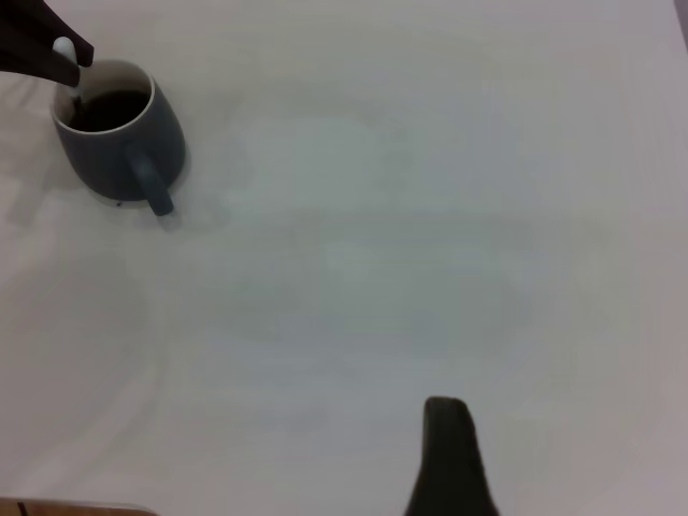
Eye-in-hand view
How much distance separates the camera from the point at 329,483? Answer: 445 mm
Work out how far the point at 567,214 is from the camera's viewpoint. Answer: 556 mm
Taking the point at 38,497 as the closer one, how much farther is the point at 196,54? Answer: 205 mm
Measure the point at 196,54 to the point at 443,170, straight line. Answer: 271 mm
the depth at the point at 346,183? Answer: 570 mm
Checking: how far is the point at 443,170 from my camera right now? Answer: 577 mm
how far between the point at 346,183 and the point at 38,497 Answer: 333 mm
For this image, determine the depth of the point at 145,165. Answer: 513 mm
